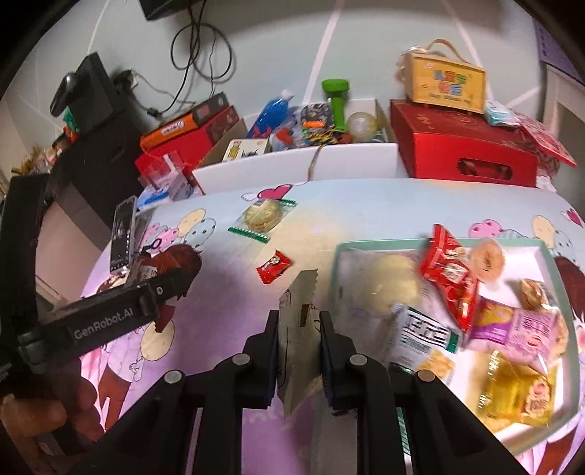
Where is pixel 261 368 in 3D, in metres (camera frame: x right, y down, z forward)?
(-0.013, 0.041, 0.074)

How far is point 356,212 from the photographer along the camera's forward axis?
292 mm

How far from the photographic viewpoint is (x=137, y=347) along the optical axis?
9.41 inches

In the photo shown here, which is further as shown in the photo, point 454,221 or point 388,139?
point 388,139

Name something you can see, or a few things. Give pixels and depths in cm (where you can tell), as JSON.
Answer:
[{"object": "round biscuit", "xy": [264, 216], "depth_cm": 29.9}, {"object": "pale flat packet", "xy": [298, 325], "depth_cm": 9.4}, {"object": "tray", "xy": [545, 252]}]

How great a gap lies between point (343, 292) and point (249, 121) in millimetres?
647

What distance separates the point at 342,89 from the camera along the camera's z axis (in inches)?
17.30

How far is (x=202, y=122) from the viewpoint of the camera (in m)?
0.476

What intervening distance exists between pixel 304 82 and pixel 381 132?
26.4 centimetres

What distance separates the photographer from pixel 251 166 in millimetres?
392

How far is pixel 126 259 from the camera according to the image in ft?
1.125

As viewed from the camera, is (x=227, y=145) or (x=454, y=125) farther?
(x=227, y=145)

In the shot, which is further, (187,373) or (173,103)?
(173,103)

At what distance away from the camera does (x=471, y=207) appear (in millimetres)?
248

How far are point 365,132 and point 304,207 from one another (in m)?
0.217

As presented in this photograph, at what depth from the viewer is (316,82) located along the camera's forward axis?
18.98 inches

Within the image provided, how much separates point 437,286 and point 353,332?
0.090 m

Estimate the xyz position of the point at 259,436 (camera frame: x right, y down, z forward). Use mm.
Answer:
(-34, 164, 157)
